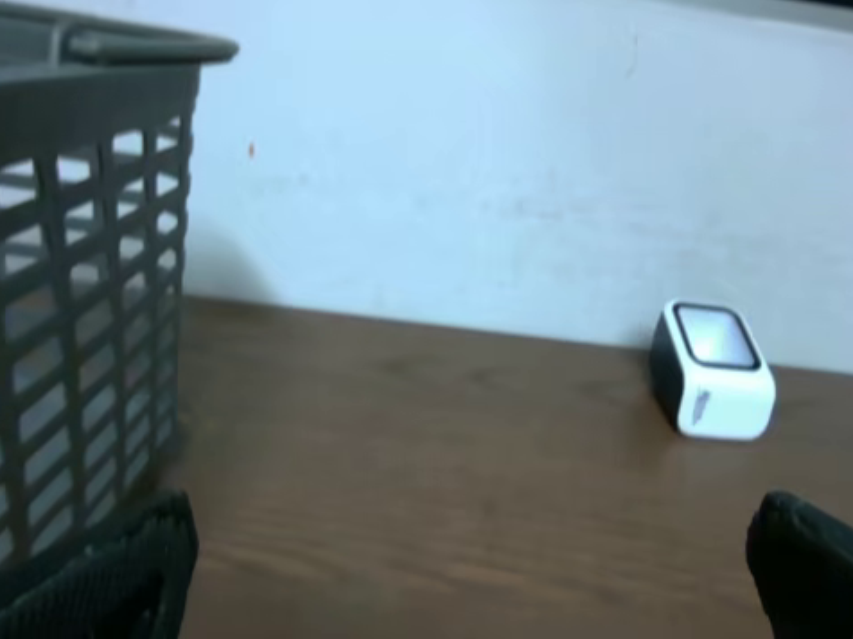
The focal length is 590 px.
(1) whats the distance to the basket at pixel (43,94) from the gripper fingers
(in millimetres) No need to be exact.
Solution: Around 196mm.
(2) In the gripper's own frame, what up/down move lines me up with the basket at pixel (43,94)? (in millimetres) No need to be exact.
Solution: Up: 55mm.
